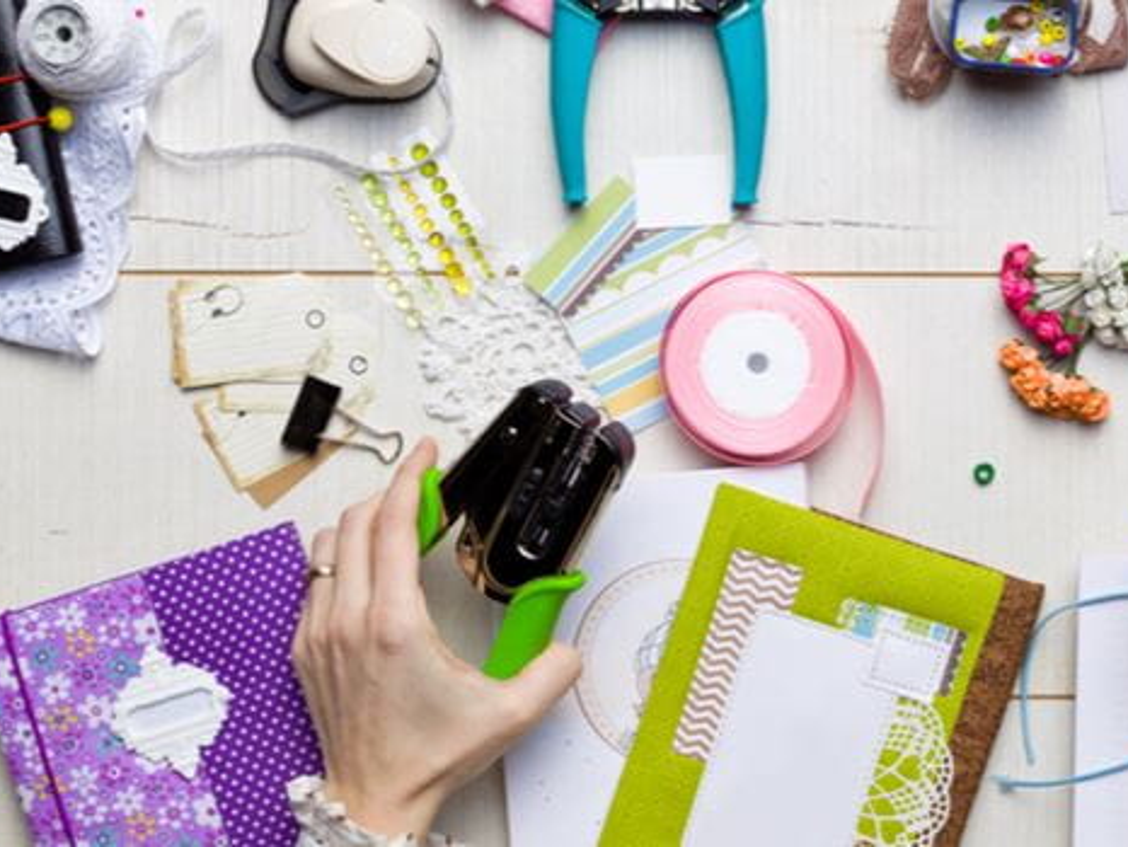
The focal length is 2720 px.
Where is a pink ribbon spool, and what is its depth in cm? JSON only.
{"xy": [766, 371], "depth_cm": 113.9}
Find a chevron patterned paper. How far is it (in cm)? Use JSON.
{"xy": [727, 644], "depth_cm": 115.2}
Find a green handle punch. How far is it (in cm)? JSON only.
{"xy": [524, 603], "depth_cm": 110.1}
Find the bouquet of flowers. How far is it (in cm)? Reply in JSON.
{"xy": [1080, 320], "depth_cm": 115.8}
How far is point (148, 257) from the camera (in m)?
1.152
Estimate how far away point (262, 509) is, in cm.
115.4
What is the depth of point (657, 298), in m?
1.154
